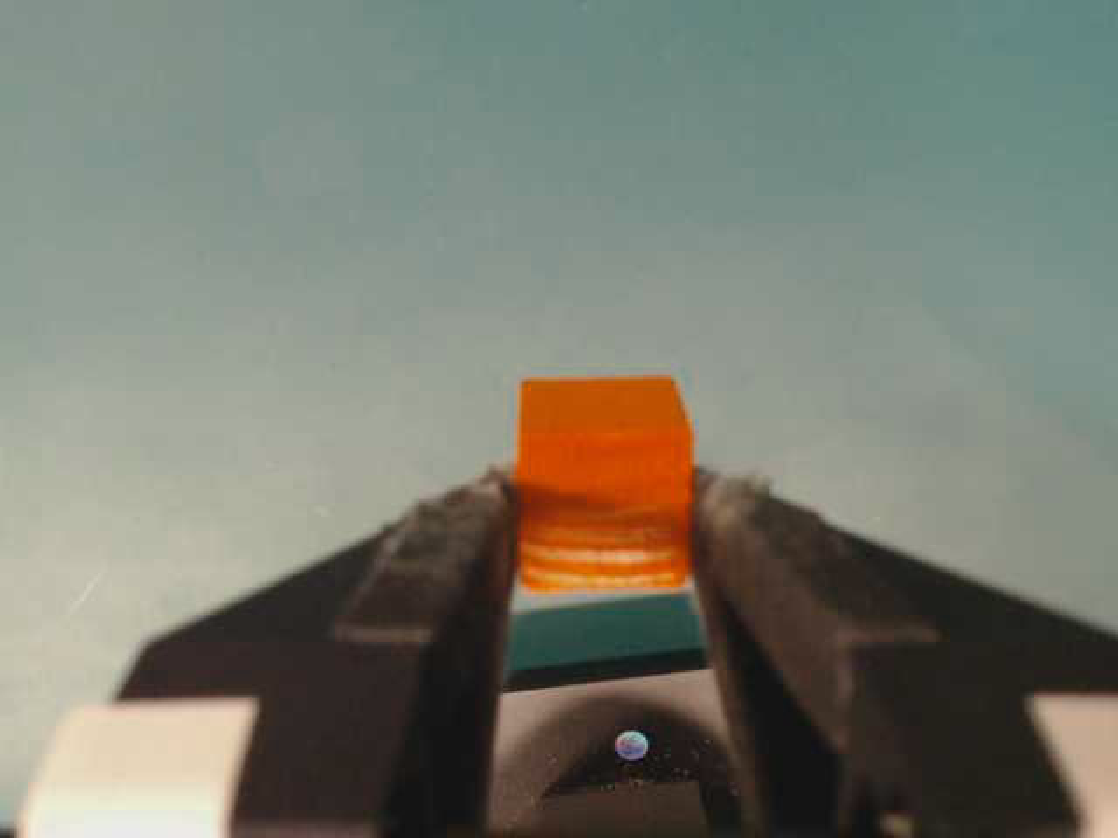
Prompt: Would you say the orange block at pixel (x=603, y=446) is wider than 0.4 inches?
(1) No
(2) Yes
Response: 2

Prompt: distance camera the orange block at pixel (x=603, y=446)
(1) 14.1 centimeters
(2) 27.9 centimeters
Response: 1

